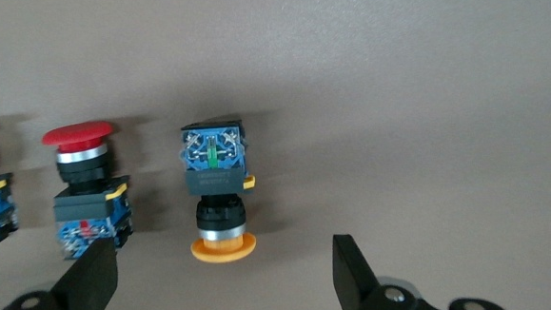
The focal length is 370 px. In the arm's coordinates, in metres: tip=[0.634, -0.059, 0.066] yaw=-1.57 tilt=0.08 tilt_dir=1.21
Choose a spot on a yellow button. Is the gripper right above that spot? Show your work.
Yellow button: at (216, 187)
Going straight down, the gripper lands at: (236, 201)
Error right in the picture ≈ -0.012 m
Error up in the picture ≈ 0.009 m
Picture right, in the arm's axes = (cos(yaw), sin(yaw)) = (cos(-1.57), sin(-1.57)) = (0.001, -1.000)
Picture up, in the arm's axes = (-sin(yaw), cos(yaw)) = (1.000, 0.001)
Move = error right * picture right + error up * picture up = -0.012 * (0.001, -1.000) + 0.009 * (1.000, 0.001) = (0.009, 0.012) m
Goal = tip + move = (0.634, -0.059) + (0.009, 0.012) = (0.643, -0.047) m
Distance to move = sqrt(0.009^2 + 0.012^2) = 0.015 m
Lined up (within 0.02 m)? 0.015 < 0.02, so yes
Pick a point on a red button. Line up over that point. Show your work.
Red button: at (86, 187)
Going straight down, the gripper lands at: (236, 201)
Error right in the picture ≈ -0.093 m
Error up in the picture ≈ 0.007 m
Picture right, in the arm's axes = (cos(yaw), sin(yaw)) = (cos(-1.57), sin(-1.57)) = (0.001, -1.000)
Picture up, in the arm's axes = (-sin(yaw), cos(yaw)) = (1.000, 0.001)
Move = error right * picture right + error up * picture up = -0.093 * (0.001, -1.000) + 0.007 * (1.000, 0.001) = (0.007, 0.093) m
Goal = tip + move = (0.634, -0.059) + (0.007, 0.093) = (0.641, 0.034) m
Distance to move = sqrt(0.007^2 + 0.093^2) = 0.093 m
Lined up to begin with (within 0.02 m)? 0.093 >= 0.02, so no
